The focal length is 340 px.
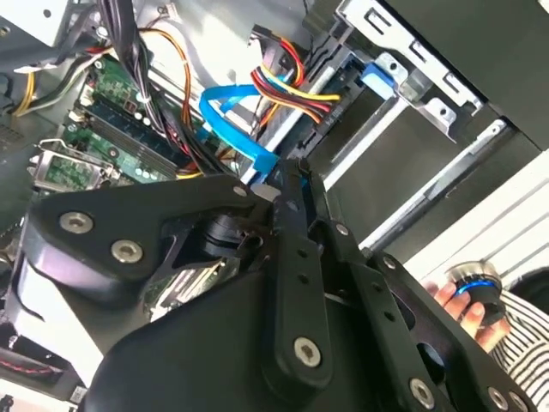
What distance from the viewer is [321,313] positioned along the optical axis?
2.88 inches

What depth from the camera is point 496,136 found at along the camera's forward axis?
0.166 m

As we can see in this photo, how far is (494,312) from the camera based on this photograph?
39.1 cm

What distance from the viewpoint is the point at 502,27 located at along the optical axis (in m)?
0.138

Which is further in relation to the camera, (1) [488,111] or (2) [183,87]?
(2) [183,87]

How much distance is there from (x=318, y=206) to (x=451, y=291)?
1.161ft

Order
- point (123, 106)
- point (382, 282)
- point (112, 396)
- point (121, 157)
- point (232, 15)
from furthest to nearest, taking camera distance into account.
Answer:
point (121, 157) > point (123, 106) > point (232, 15) > point (382, 282) > point (112, 396)

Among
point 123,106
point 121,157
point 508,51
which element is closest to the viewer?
point 508,51

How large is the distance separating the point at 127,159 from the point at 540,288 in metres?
0.797

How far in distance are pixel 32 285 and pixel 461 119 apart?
0.601ft

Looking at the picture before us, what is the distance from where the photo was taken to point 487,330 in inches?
16.74

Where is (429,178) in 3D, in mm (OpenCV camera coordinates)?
(90, -15, 195)

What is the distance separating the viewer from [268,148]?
0.198 m

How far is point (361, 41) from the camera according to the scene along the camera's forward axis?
0.547 ft

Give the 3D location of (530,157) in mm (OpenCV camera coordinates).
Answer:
(127, -23, 166)

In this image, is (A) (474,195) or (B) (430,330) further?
(A) (474,195)

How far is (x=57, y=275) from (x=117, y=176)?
31.9 centimetres

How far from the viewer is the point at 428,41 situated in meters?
0.141

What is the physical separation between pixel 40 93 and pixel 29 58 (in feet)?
0.444

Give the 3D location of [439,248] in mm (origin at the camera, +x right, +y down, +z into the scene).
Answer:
(205, 54, 415)

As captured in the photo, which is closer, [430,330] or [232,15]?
[430,330]

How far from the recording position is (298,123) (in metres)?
0.191

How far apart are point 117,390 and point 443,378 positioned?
0.081m
